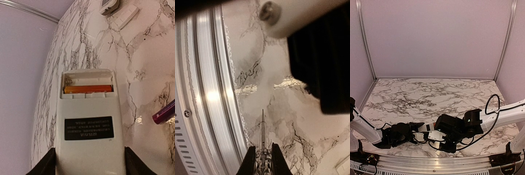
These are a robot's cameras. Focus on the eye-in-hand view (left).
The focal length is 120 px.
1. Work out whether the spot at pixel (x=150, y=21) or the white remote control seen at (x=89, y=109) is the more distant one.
The spot at pixel (x=150, y=21), it's more distant.
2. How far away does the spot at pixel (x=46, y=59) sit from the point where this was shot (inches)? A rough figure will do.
It's 25 inches away.
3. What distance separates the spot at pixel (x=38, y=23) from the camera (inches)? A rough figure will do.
It's roughly 27 inches from the lens.
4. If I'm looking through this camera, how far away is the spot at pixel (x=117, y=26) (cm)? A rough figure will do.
That's 19 centimeters.
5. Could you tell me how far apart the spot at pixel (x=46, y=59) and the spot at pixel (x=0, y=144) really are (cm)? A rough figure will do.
52 centimeters or so.
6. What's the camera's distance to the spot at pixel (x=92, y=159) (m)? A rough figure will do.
Depth: 0.08 meters.
